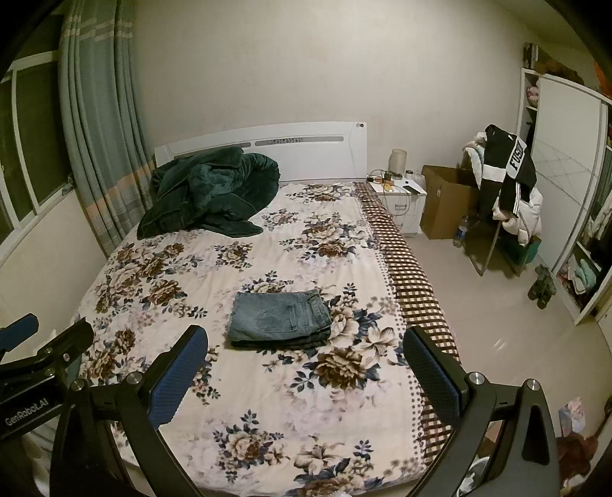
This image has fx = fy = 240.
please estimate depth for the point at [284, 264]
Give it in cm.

104.2 centimeters from the camera.

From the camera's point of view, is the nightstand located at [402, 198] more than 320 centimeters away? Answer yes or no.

No

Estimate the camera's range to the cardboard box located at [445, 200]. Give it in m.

Looks like 1.644 meters.

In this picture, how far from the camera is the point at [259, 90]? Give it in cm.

Roughly 146.1 centimeters from the viewpoint.

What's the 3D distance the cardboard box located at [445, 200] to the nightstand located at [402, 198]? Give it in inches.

My estimate is 15.3 inches.

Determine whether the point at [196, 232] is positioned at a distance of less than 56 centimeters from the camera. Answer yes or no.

No

